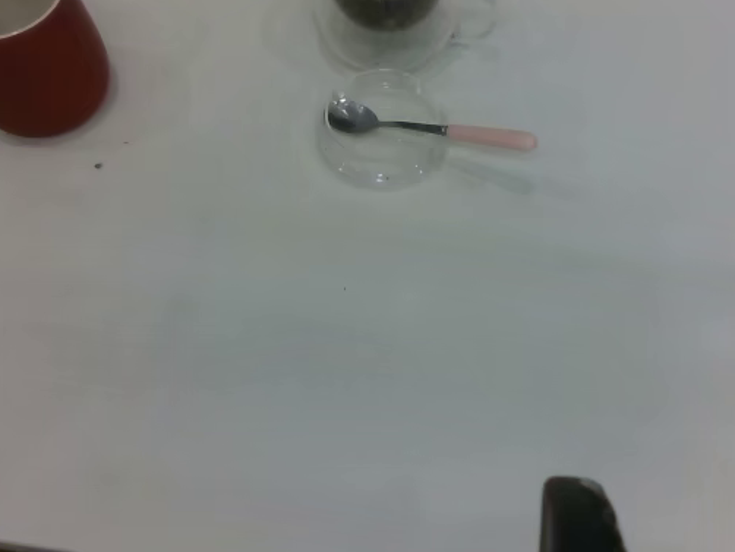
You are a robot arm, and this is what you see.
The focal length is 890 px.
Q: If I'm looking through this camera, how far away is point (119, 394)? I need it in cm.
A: about 50.6cm
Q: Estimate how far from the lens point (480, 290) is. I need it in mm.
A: about 531mm
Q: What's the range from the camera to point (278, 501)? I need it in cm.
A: about 47.3cm
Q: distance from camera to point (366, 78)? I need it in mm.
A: about 615mm
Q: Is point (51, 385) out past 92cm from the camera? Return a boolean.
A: false
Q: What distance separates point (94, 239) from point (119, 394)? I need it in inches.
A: about 4.2in
